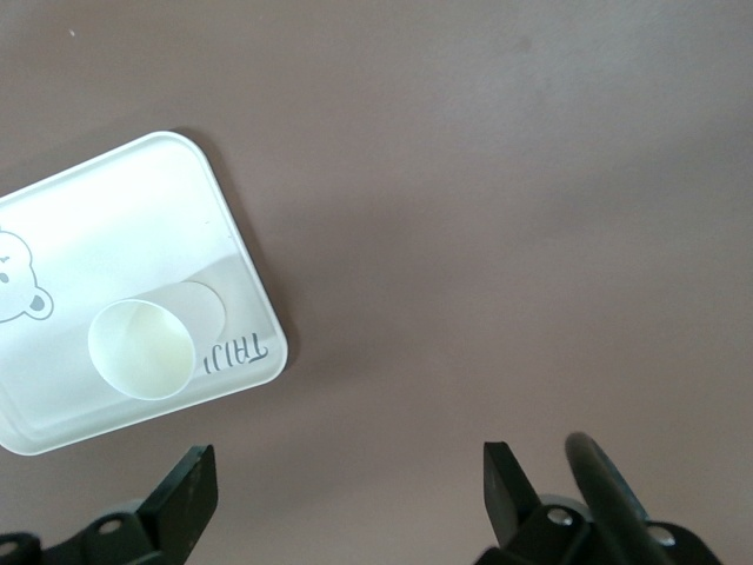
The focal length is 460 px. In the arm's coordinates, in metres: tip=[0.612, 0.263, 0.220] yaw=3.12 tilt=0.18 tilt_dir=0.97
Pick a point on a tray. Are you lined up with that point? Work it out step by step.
Tray: at (130, 212)
Where the gripper would land: (389, 287)
Error right in the picture ≈ -0.211 m
Error up in the picture ≈ 0.062 m
Picture right, in the arm's axes = (cos(yaw), sin(yaw)) = (cos(3.12), sin(3.12)) = (-1.000, 0.022)
Picture up, in the arm's axes = (-sin(yaw), cos(yaw)) = (-0.022, -1.000)
Move = error right × picture right + error up × picture up = -0.211 × (-1.000, 0.022) + 0.062 × (-0.022, -1.000) = (0.210, -0.067) m
Target = tip + move = (0.612, 0.263) + (0.210, -0.067) = (0.822, 0.196) m
Length of the move = √(0.210² + (-0.067)²) = 0.220 m
Lined up (within 0.02 m)? 0.220 ≥ 0.02, so no
